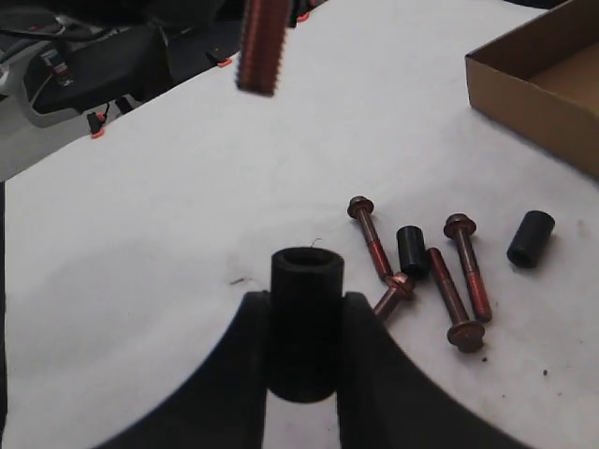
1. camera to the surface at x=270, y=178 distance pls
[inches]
Around 16.8 in.
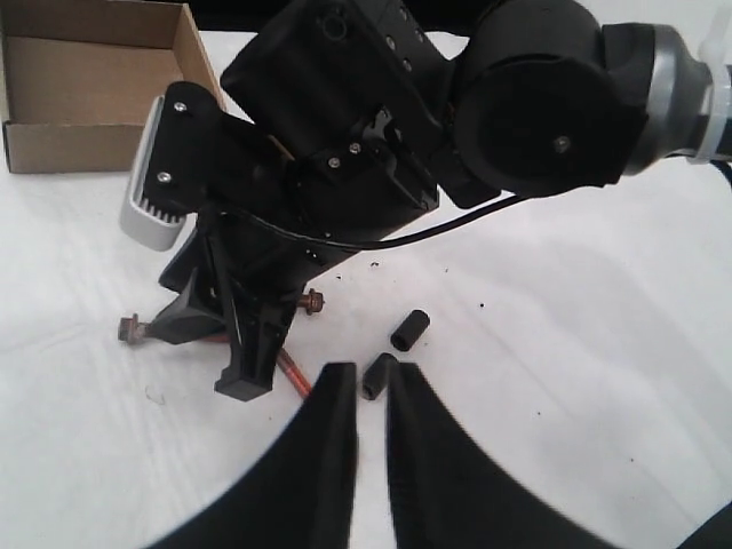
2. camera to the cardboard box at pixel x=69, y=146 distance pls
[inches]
Around 15.7 in.
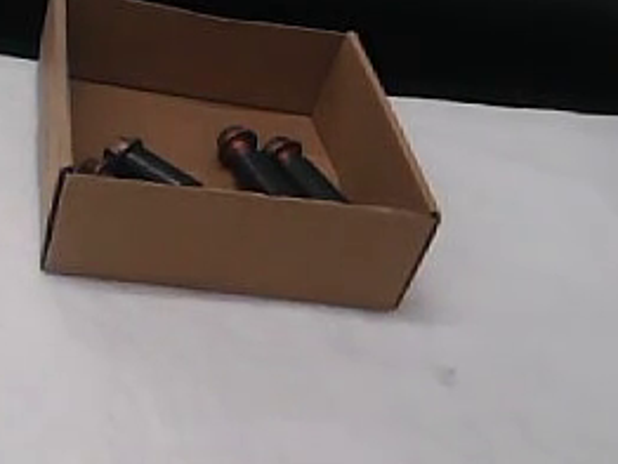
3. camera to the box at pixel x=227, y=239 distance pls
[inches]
Around 17.7 in.
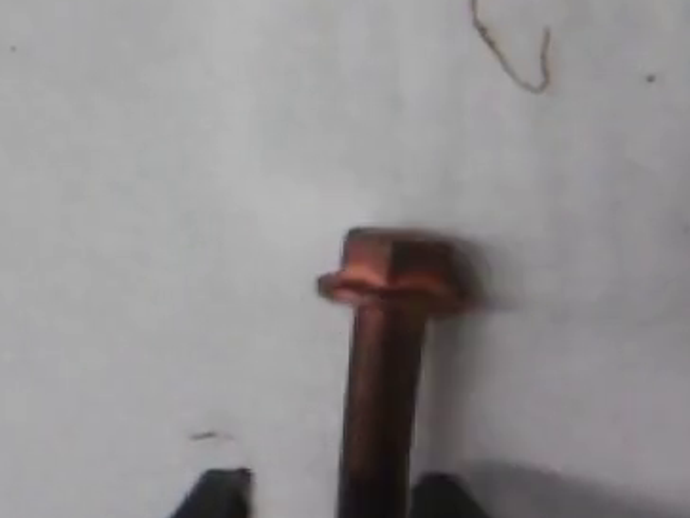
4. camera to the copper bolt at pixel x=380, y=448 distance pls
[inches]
Around 4.7 in.
